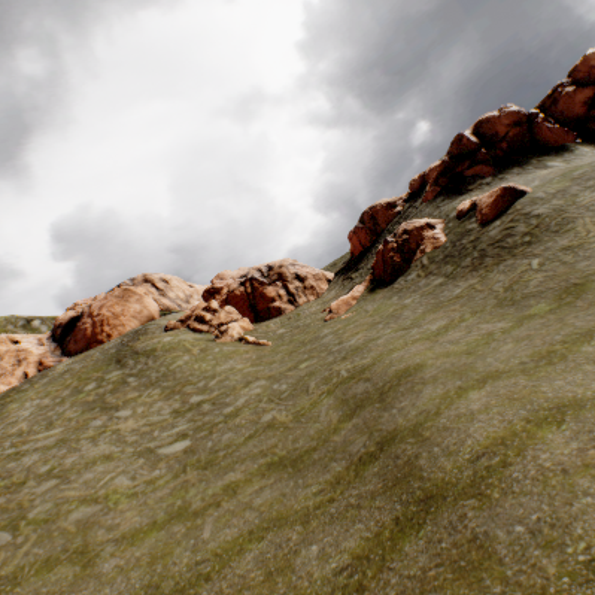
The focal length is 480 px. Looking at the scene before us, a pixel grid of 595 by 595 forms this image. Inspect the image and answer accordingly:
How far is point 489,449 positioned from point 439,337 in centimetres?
870

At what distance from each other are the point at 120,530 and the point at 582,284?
1618cm

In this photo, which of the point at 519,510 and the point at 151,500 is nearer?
the point at 519,510

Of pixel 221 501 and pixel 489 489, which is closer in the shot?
pixel 489 489

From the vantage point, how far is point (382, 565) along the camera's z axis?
7.99 meters

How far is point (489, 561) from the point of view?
265 inches

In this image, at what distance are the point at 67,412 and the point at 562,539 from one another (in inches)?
1063

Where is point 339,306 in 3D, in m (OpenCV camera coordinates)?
(2.84, 0.49, 32.13)

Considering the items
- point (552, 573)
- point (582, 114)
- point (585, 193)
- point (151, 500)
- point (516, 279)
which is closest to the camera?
point (552, 573)

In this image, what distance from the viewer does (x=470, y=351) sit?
1447cm

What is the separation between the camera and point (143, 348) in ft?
114

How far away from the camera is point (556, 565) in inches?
239

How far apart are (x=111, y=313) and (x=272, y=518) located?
38.4m

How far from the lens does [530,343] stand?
512 inches

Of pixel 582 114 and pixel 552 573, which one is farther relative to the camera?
pixel 582 114

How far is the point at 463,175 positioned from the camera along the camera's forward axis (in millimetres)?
34795

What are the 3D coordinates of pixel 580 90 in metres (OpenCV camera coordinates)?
(23.37, -17.11, 36.92)

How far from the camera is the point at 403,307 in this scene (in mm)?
24208

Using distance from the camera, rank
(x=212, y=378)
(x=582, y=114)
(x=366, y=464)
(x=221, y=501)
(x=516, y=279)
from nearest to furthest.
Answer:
(x=366, y=464), (x=221, y=501), (x=516, y=279), (x=212, y=378), (x=582, y=114)

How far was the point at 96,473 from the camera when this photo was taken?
19459 millimetres

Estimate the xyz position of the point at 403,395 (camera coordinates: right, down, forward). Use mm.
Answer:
(2957, 2675, 13476)

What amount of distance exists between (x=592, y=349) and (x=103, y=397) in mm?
25221

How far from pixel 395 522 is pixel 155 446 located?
14251 millimetres
